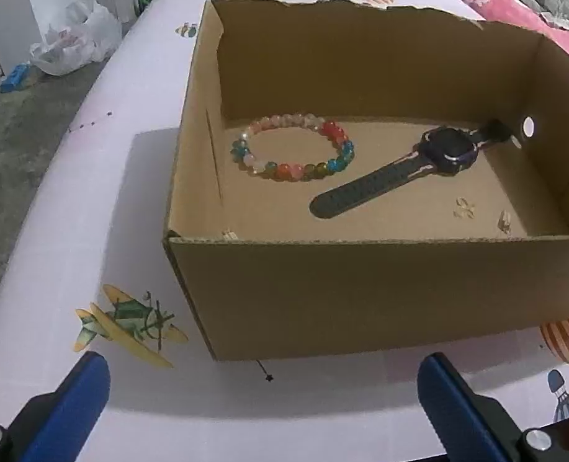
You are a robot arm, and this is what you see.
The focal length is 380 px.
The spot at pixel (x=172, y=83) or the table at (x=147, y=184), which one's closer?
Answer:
the table at (x=147, y=184)
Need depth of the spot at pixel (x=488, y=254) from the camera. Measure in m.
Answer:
0.122 m
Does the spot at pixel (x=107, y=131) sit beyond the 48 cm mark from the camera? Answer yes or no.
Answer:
no
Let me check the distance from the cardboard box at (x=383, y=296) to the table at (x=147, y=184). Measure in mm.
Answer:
201 mm
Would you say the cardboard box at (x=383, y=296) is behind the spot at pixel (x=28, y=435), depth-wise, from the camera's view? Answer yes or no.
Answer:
yes
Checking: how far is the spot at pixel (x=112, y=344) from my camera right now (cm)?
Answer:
19.8 cm
